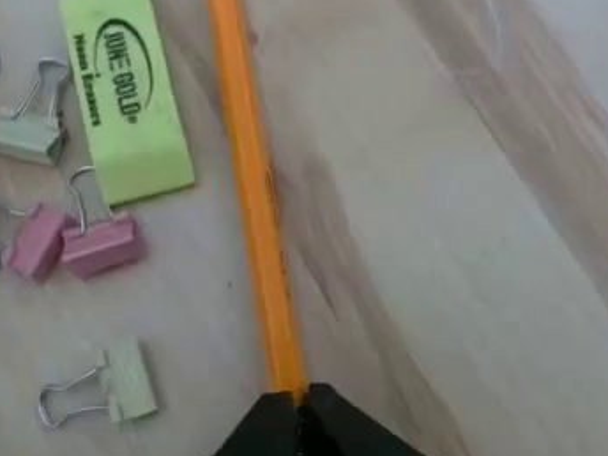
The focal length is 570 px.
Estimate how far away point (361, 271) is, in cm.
8.0
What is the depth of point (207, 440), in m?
0.078
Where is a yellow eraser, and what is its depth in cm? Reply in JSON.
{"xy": [128, 92], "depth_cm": 8.0}
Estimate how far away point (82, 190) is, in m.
0.079
